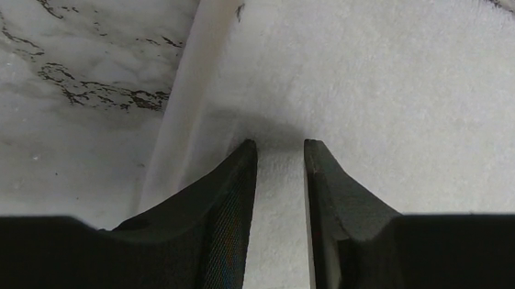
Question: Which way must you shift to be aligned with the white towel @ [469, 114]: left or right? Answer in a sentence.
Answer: Compared with the jaws, the white towel is off to the right.

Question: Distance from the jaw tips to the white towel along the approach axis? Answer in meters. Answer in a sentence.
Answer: The remaining forward travel before the fingers are even with the white towel is 0.035 meters.

